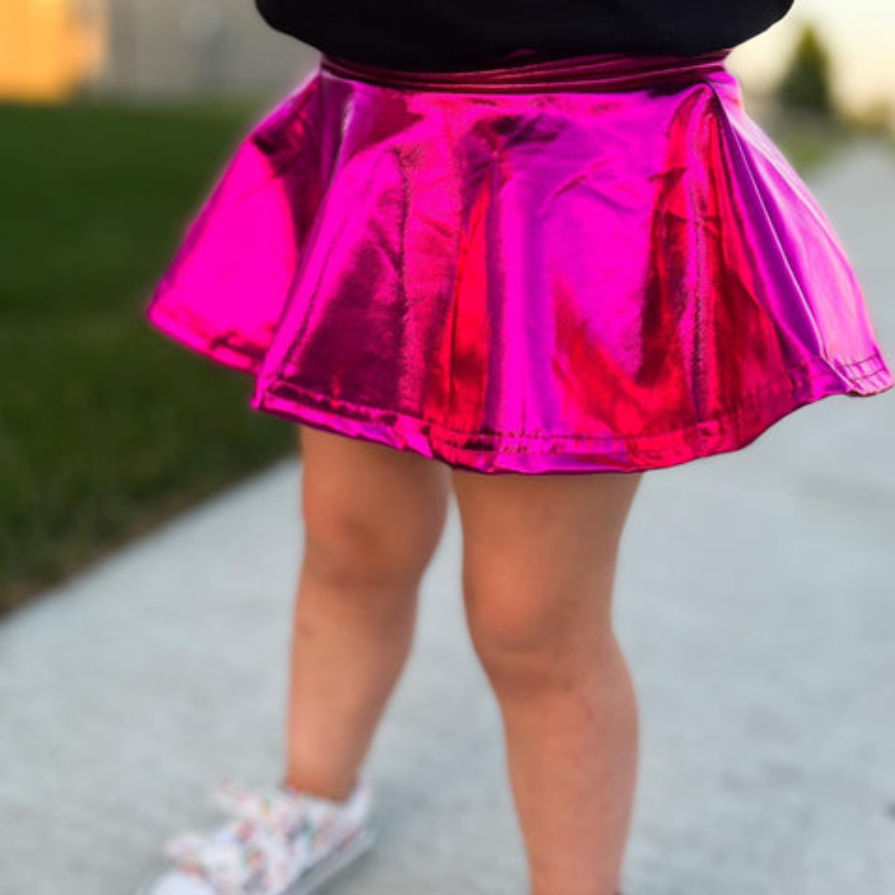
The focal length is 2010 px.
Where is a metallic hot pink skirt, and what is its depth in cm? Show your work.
Location: (523, 264)
Endpoints: (180, 248), (860, 293)
Span in pixels = √((860 - 180)² + (293 - 248)²) = 681 px
Physical span ≈ 26.9 cm
Distance = focal length · physical span / span in pixels = 2010 · 26.9 / 681 = 79.4 cm
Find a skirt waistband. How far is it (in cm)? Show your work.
Location: (545, 75)
Endpoints: (321, 68), (725, 68)
Span in pixels = 725 - 321 = 404 px
Physical span ≈ 15.8 cm
Distance = focal length · physical span / span in pixels = 2010 · 15.8 / 404 = 78.6 cm
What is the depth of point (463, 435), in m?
0.794
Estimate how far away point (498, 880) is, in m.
1.056
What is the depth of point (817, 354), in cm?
78.6
